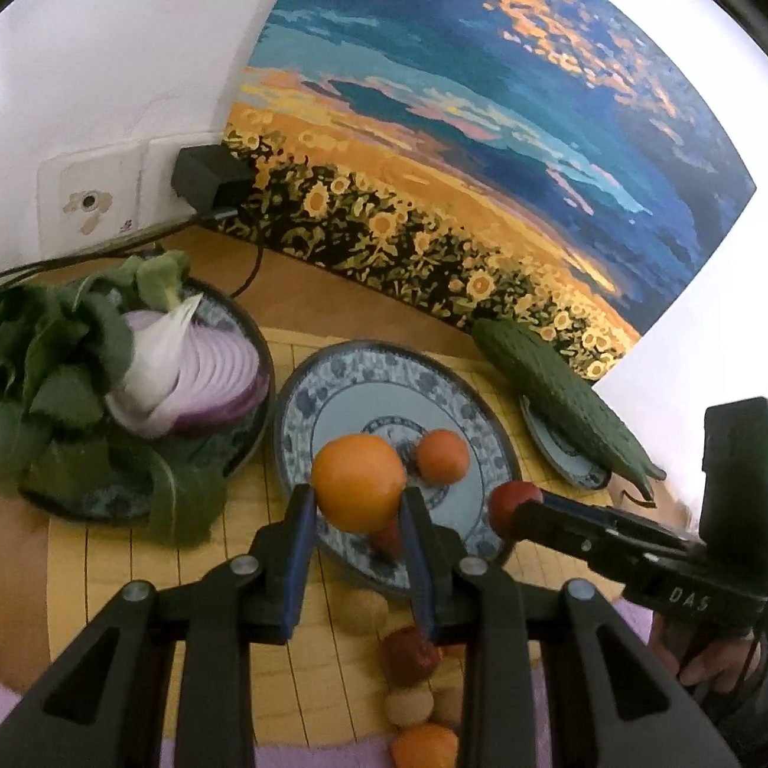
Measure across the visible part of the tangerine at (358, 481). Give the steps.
Real size ≈ 3.4 cm
Edge pixels: (345, 435), (374, 531)
Apparent size = √((374 - 345)² + (531 - 435)²) = 100 px
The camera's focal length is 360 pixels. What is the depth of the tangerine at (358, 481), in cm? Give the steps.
Distance from the camera = focal length × real size / apparent size = 360 × 3.4 / 100 = 12.2 cm
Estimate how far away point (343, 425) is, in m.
0.220
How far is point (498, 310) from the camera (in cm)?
34.0
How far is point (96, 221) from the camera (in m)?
0.206
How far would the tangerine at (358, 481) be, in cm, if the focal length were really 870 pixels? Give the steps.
Distance from the camera = focal length × real size / apparent size = 870 × 3.4 / 100 = 29.6 cm
